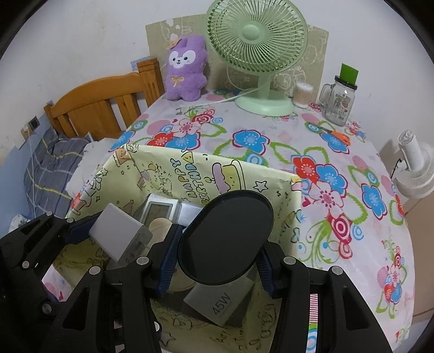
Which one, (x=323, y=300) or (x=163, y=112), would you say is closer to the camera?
(x=323, y=300)

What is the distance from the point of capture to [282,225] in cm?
12.6

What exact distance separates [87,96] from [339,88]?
1000mm

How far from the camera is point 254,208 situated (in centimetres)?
11.6

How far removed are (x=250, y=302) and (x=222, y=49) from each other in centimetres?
43.4

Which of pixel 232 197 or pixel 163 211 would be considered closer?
pixel 232 197

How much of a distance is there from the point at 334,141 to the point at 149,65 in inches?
24.19

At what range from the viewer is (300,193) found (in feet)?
0.408

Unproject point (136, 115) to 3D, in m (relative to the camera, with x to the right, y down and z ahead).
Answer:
(-0.346, -0.307, 0.627)

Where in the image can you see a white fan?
(415, 168)

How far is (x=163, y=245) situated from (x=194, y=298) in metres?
0.080

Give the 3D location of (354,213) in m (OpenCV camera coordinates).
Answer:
(0.236, 0.048, 0.207)

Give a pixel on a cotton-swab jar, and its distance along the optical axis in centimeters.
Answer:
(302,95), 40.4 centimeters

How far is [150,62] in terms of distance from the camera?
42.4cm

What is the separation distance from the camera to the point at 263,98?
1.352ft

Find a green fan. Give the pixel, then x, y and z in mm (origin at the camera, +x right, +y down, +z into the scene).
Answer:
[258, 49], at (83, -268, 240)

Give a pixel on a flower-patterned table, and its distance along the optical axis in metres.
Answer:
(339, 168), 0.271 metres

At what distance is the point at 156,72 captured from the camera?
467 millimetres

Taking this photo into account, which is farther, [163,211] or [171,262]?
[163,211]

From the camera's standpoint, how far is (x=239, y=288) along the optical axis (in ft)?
0.446

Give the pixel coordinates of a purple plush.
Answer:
[185, 68]

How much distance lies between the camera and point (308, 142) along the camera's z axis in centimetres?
32.1

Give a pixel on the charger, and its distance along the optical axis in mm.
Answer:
(119,231), 115 mm
